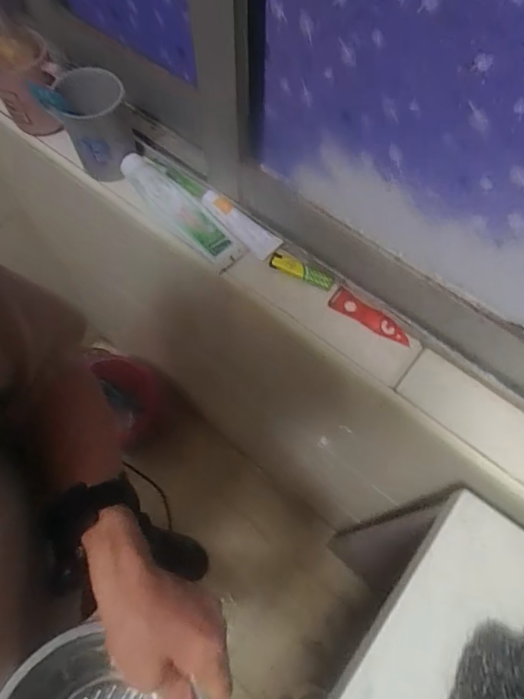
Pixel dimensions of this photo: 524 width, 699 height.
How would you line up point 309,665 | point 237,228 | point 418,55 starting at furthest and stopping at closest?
point 309,665 > point 237,228 > point 418,55

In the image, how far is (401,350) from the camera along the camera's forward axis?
55.9cm

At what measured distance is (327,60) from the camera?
37.9cm

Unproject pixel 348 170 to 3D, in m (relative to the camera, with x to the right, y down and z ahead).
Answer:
(0.082, -0.170, 0.455)

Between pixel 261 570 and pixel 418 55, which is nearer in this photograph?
pixel 418 55

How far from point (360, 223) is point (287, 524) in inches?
38.56

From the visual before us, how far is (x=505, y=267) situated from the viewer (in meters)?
0.420

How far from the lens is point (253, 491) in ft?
4.242

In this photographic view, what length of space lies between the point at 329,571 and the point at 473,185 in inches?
43.47

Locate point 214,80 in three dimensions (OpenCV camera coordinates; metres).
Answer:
(-0.052, -0.290, 0.517)

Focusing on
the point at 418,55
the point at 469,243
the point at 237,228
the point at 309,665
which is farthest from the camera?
the point at 309,665

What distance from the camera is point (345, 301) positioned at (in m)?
0.565

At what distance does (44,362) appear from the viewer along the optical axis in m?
0.370

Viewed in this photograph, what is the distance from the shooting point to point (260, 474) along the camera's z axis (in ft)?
4.263

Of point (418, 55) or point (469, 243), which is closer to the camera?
point (418, 55)

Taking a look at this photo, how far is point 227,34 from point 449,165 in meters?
0.247

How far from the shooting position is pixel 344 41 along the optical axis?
1.176 feet

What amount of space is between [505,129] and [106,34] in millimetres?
508

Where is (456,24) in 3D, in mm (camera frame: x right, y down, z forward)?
(123, -206, 304)

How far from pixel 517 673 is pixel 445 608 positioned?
73 mm

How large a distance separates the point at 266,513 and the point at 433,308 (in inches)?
36.14

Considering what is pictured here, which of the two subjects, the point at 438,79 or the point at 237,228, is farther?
the point at 237,228

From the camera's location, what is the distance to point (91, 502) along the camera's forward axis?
37.3 cm
